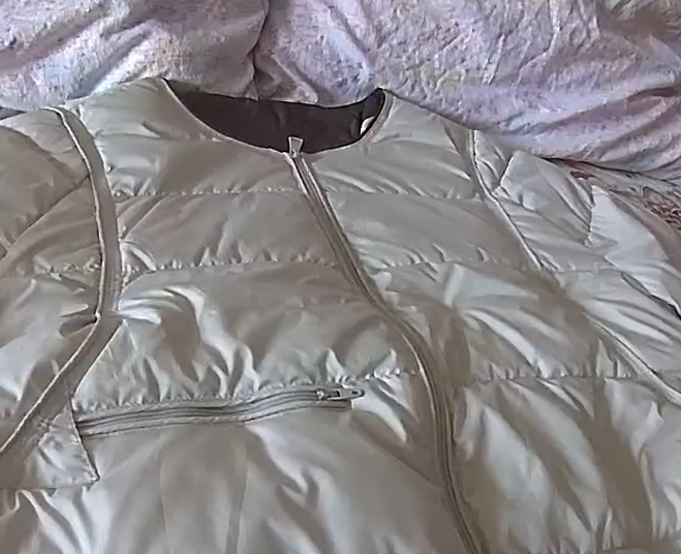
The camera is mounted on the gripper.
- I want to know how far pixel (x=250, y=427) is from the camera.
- 26.5 cm
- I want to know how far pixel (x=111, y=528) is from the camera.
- 21.5 cm
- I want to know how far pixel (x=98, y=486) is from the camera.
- 22.9 cm
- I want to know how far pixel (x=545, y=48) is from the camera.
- 59.6 cm
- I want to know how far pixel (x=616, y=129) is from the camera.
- 65.3 cm
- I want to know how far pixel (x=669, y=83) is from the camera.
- 67.0 cm
